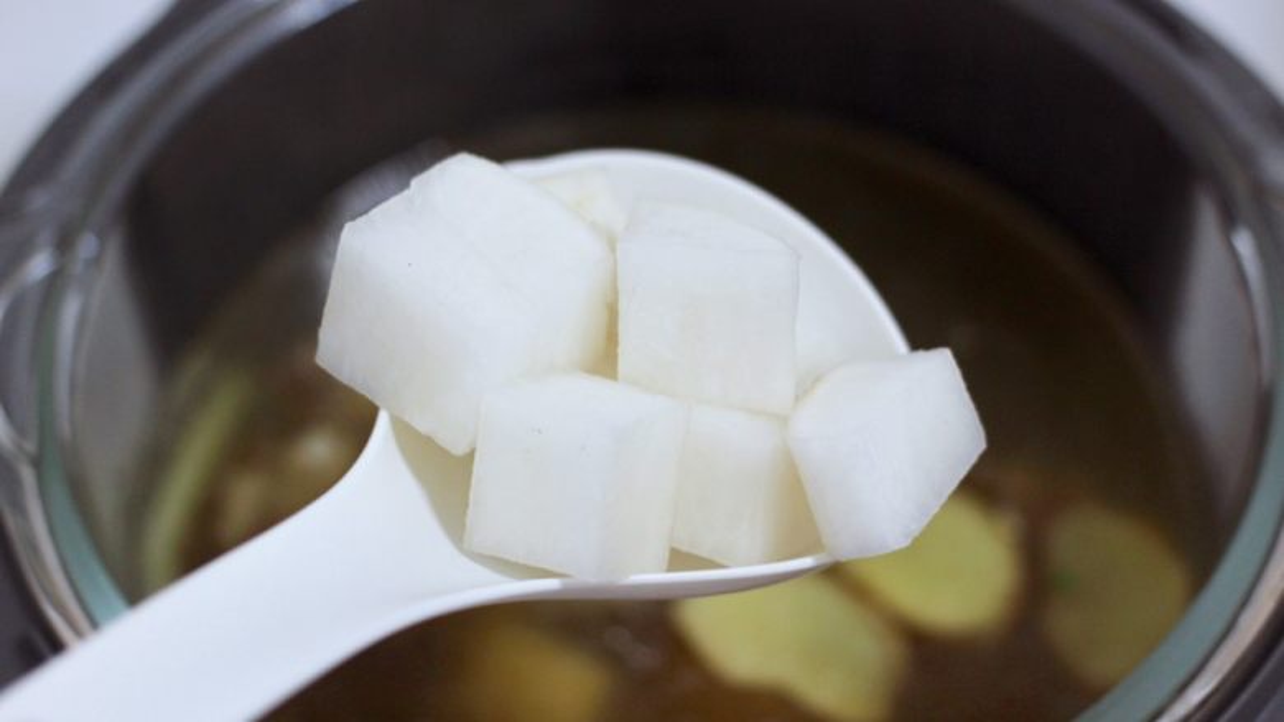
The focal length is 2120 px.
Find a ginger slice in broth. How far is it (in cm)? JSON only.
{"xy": [1108, 591], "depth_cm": 32.2}
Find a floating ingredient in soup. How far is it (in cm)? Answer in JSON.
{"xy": [195, 469], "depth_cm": 34.3}
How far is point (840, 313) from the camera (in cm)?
29.7
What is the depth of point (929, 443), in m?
0.261
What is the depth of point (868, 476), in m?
0.253
